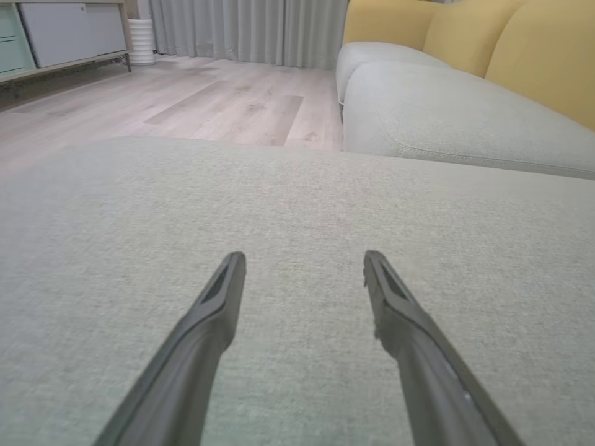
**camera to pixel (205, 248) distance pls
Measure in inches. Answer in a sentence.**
Pixel (205, 248) sits 7.9 in from the camera.

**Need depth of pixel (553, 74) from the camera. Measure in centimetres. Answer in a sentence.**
Along the camera's viewing axis, pixel (553, 74) is 92.8 cm out.

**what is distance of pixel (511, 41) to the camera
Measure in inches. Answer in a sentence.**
From where the picture was taken, pixel (511, 41) is about 46.9 in away.

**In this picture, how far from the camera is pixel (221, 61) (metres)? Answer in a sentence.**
The camera sees pixel (221, 61) at a depth of 3.234 m.

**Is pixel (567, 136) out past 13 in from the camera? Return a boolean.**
true

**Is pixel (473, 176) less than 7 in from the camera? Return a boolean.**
false

